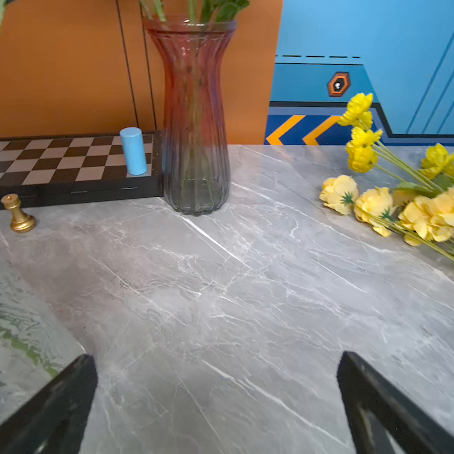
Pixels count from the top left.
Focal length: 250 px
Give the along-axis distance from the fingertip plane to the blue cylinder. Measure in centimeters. The blue cylinder: 30.3 centimeters.
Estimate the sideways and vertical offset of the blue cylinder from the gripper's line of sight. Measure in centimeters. Move 12.0 centimeters left and 1.0 centimeters up.
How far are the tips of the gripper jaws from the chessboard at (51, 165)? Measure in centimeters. Around 42.0 centimeters to the chessboard.
